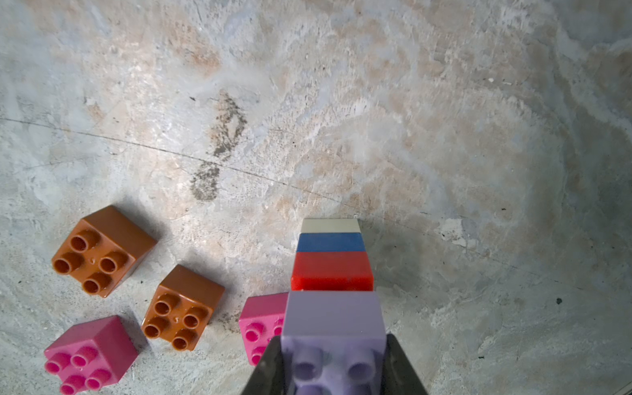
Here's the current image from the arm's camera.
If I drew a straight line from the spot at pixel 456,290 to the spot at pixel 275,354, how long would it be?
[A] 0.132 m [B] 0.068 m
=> A
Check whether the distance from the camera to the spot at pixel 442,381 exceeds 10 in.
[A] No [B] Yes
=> A
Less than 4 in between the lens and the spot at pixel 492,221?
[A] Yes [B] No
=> B
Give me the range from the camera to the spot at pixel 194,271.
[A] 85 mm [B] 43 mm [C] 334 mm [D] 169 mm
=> D
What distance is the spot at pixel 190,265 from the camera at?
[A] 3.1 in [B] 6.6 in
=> B
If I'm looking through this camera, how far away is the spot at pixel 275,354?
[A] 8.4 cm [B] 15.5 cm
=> A
